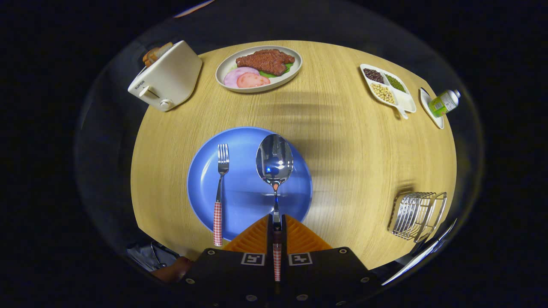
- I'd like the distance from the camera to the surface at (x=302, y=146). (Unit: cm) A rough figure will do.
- Depth: 23 cm.
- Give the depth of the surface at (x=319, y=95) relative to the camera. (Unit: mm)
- 242 mm or so.
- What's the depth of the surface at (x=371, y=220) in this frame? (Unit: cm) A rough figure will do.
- That's 19 cm.
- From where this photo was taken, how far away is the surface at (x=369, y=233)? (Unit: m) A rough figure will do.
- The surface at (x=369, y=233) sits about 0.19 m away.
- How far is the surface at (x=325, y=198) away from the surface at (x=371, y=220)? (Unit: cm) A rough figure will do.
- Around 11 cm.
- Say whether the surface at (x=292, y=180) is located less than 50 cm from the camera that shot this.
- Yes
